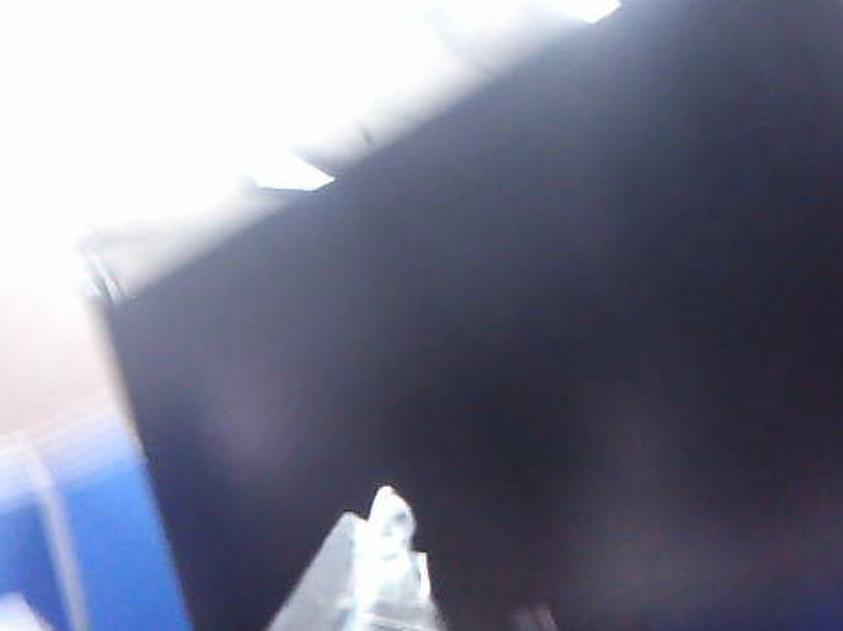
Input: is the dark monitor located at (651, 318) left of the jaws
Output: No
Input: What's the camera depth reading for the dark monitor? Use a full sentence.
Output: Looking through the camera, the dark monitor is about 47.5 cm away.
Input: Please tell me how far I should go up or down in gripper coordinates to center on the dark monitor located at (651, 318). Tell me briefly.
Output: Shift 22.2 cm down.
